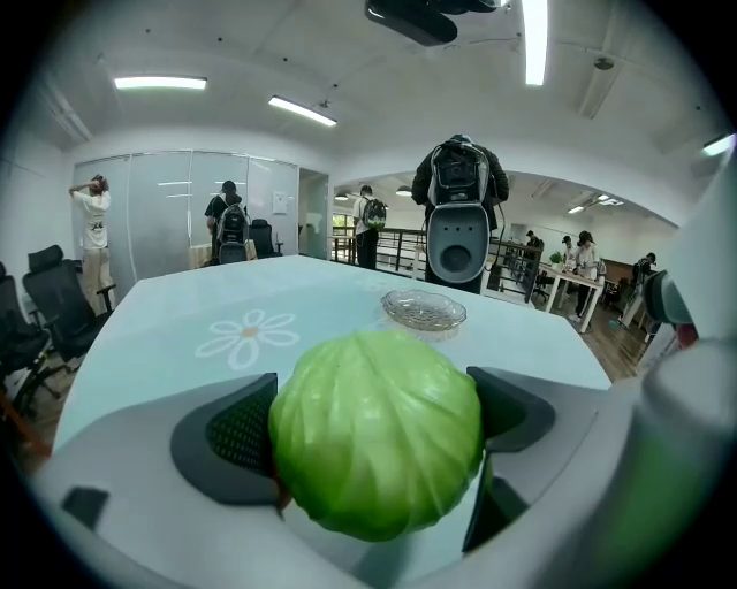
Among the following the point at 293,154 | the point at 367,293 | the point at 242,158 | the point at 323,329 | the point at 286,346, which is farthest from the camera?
the point at 293,154

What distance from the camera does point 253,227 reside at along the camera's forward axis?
8.317ft

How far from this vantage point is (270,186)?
267.0 centimetres

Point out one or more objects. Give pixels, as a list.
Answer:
- round green cabbage (377,433)

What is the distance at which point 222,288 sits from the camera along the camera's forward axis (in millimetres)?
393

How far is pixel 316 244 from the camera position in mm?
4246

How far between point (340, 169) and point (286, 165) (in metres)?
1.251

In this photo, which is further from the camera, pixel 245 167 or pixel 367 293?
pixel 245 167

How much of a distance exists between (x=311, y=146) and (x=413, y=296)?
419.7 cm

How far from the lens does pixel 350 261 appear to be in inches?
145.22

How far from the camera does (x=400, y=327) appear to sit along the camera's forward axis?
0.287 meters

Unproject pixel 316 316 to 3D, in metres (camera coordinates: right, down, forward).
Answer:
(-0.093, 0.042, 0.302)

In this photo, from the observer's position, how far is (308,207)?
405.3 centimetres

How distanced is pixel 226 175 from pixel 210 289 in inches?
124.62

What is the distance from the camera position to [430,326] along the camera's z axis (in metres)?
0.275

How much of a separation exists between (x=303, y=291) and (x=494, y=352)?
1.350 feet

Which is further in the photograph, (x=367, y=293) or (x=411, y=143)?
(x=411, y=143)

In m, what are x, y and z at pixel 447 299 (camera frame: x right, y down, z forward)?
(0.173, 0.013, 0.361)
